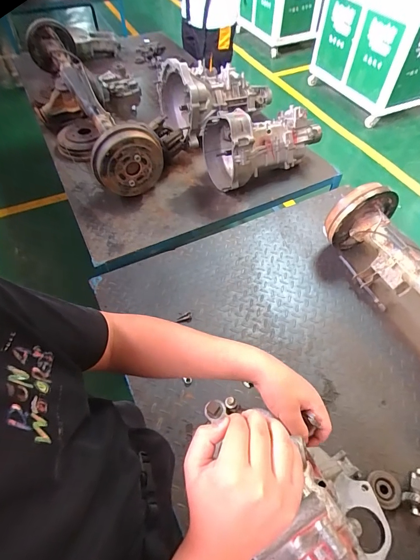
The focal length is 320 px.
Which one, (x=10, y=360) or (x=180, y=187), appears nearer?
(x=10, y=360)

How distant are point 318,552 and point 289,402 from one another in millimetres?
149

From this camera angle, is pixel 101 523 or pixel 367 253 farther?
pixel 367 253

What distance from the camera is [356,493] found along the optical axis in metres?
0.59

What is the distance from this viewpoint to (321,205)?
49.11 inches

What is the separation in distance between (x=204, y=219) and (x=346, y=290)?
0.56 meters

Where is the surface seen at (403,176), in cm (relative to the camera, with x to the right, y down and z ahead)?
(147.8, -79.3, 246.5)

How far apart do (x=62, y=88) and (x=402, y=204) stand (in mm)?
2181

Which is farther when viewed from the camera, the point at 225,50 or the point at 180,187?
the point at 225,50

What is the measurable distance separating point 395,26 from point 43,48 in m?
2.21

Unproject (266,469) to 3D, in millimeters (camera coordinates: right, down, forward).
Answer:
(49, 163, 276)

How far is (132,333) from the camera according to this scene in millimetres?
455

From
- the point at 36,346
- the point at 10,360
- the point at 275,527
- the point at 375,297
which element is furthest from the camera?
the point at 375,297

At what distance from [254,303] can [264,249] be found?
225 millimetres

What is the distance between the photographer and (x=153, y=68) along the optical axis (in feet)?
6.43

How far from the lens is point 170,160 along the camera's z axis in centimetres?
140.4

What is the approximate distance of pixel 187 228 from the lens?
1.19 metres

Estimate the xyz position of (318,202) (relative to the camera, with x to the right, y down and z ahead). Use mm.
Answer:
(424, -304, 1261)

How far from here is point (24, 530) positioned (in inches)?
9.57

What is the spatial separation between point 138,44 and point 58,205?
1189 mm

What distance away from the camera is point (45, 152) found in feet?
7.81

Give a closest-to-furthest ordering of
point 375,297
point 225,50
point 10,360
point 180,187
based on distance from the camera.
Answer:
point 10,360 < point 375,297 < point 180,187 < point 225,50

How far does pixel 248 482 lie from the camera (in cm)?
26.4
